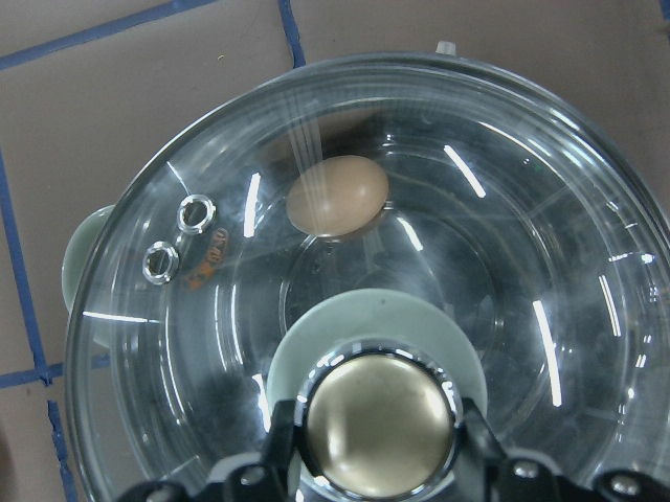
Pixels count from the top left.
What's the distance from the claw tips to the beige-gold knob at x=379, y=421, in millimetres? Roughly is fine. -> 26 mm
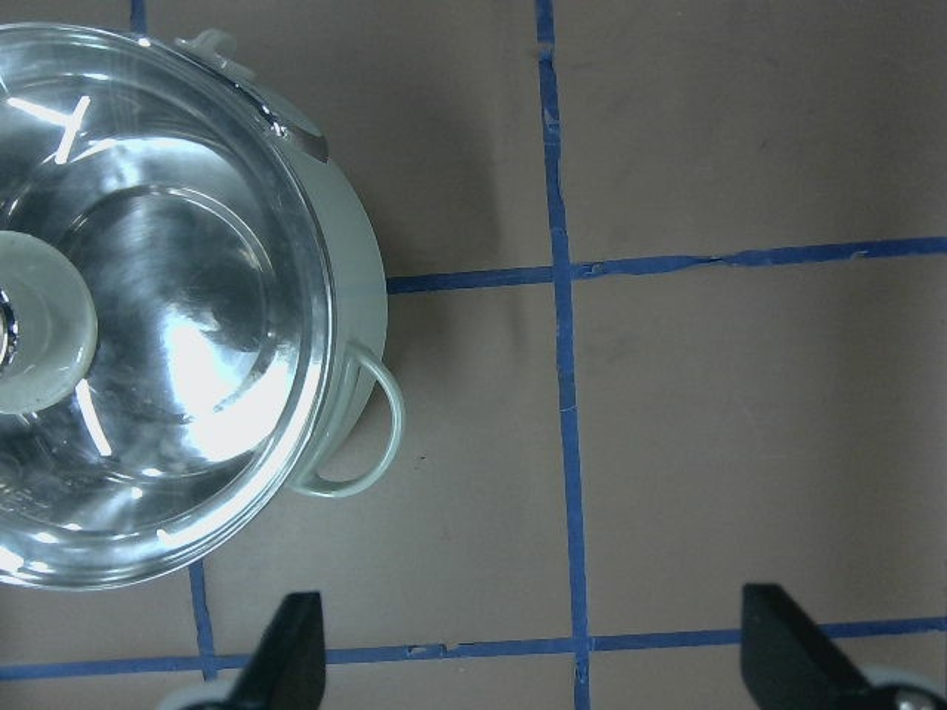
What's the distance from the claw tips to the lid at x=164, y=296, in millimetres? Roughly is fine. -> 299 mm
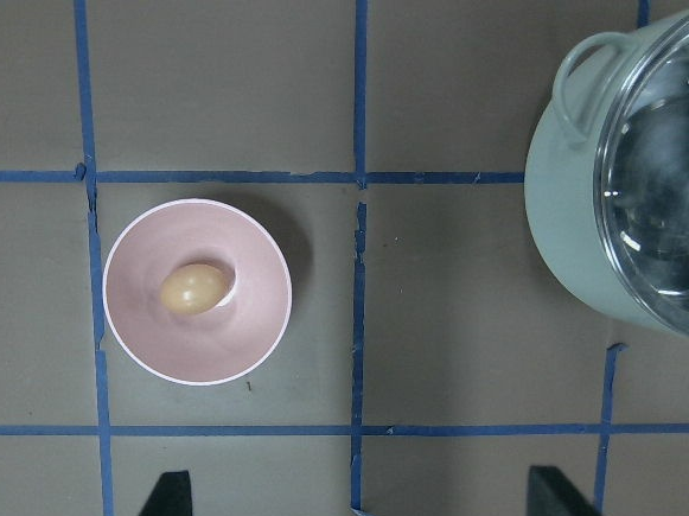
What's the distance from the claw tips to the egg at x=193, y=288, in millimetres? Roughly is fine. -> 329 mm
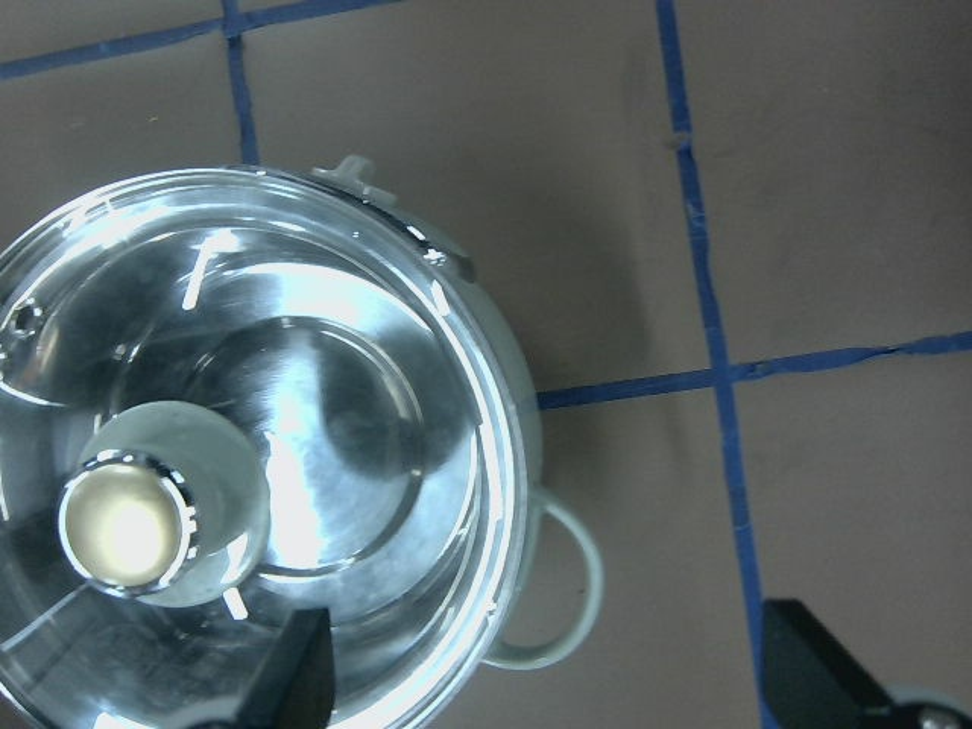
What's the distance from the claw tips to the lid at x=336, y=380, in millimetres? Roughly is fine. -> 220 mm
